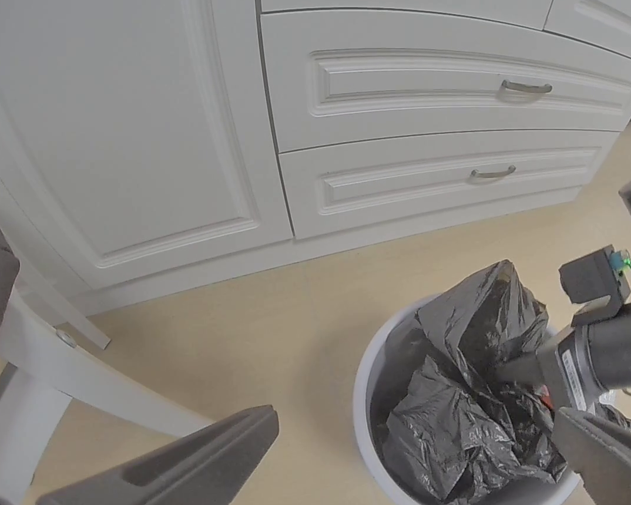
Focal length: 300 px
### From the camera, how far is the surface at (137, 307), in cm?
approx. 61.9cm

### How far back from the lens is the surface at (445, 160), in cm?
approx. 49.6cm

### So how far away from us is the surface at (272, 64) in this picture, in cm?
approx. 33.9cm

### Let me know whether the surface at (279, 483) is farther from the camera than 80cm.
no

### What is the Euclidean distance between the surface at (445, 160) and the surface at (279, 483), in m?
approx. 0.591m

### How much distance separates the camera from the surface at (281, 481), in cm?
approx. 39.3cm

